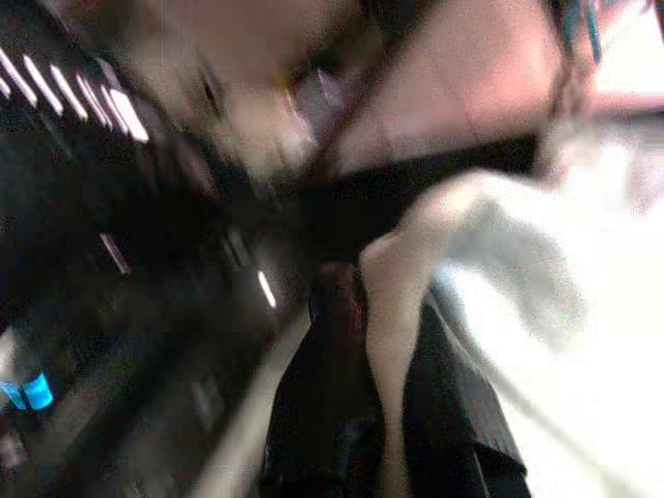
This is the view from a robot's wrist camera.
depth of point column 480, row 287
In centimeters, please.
8.1
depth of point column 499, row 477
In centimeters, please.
5.7
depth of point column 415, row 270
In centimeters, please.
7.2
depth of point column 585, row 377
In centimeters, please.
8.4
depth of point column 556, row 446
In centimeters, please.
8.0
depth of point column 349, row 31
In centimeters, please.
89.2
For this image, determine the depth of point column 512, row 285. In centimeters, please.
8.2
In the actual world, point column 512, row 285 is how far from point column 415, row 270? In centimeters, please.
2.3
